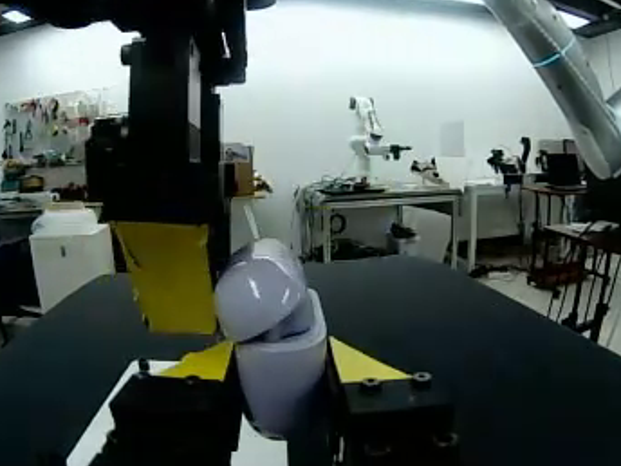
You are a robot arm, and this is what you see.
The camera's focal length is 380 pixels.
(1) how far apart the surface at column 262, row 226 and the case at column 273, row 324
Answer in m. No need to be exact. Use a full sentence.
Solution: The case at column 273, row 324 lies at a distance from the surface at column 262, row 226 of about 3.07 m.
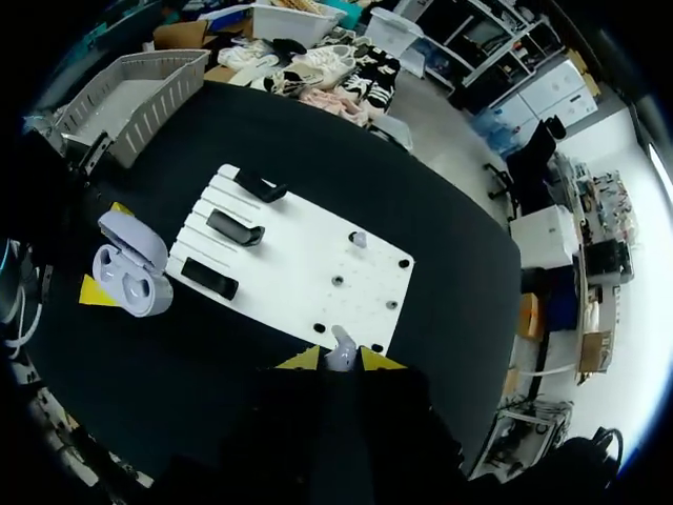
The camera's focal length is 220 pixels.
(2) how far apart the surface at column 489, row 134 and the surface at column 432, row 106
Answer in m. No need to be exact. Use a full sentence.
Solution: The surface at column 432, row 106 lies at a distance from the surface at column 489, row 134 of about 0.88 m.
